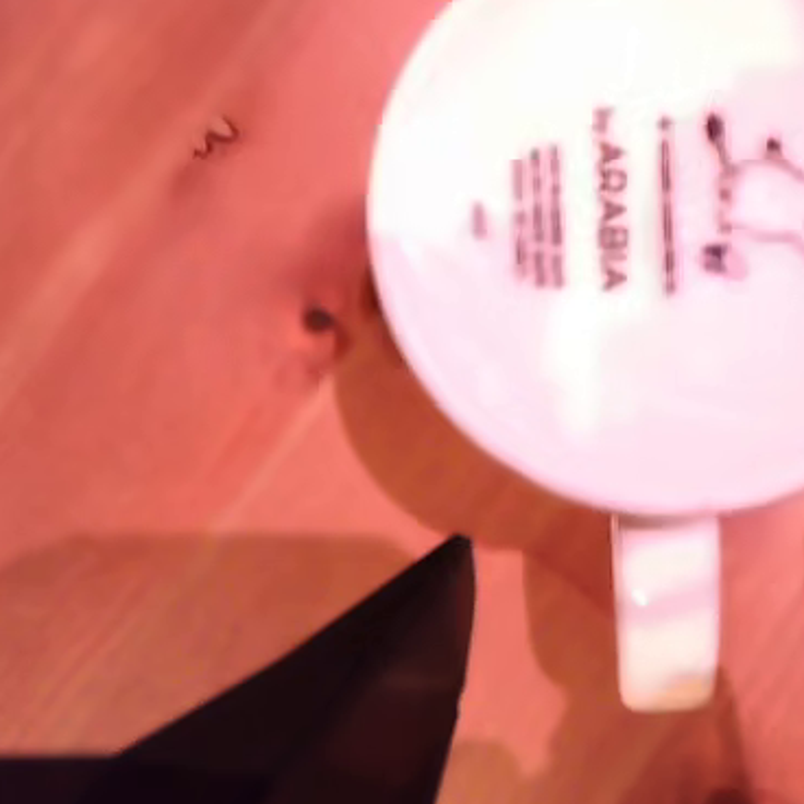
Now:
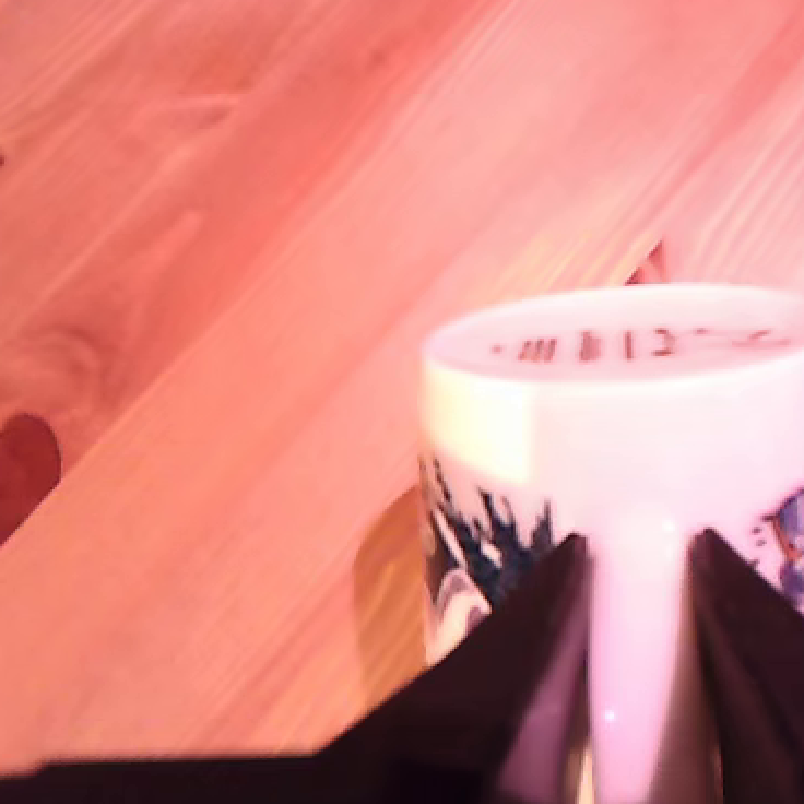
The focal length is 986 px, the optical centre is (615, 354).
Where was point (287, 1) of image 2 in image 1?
out of view
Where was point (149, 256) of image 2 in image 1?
out of view
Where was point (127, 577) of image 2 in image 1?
out of view
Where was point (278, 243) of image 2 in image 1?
out of view
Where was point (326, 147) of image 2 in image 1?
out of view
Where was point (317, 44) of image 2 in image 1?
out of view
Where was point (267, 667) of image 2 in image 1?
out of view
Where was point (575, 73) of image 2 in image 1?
out of view
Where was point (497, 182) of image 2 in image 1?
out of view
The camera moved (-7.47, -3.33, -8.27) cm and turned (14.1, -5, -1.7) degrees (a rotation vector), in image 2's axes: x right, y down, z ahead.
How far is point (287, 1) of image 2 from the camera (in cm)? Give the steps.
Same point in image 1: out of view, so can't triangulate
Estimated depth: about 32.9 cm
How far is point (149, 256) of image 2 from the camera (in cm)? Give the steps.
Same point in image 1: out of view, so can't triangulate
Estimated depth: about 30.7 cm
